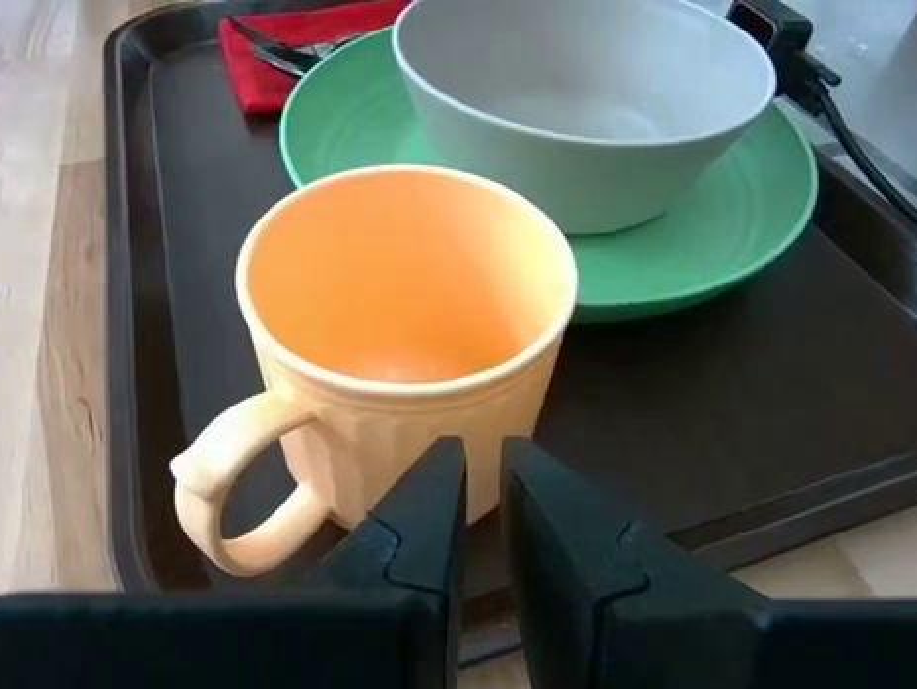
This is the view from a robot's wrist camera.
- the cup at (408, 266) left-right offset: 1.8 centimetres to the left.
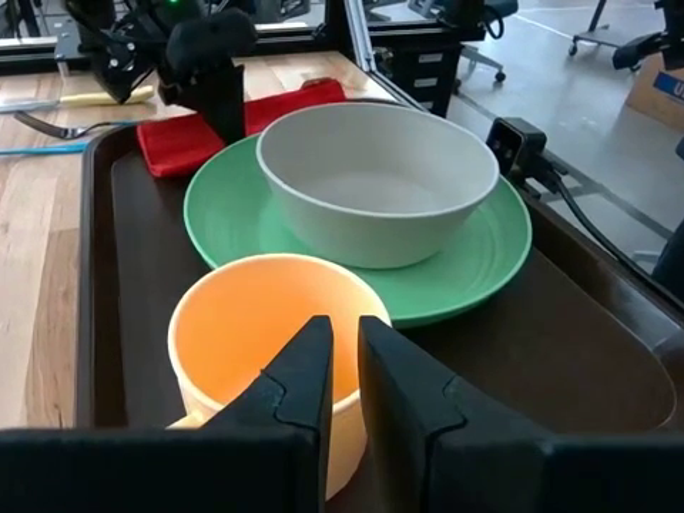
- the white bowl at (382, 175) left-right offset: 5.6 centimetres to the right.
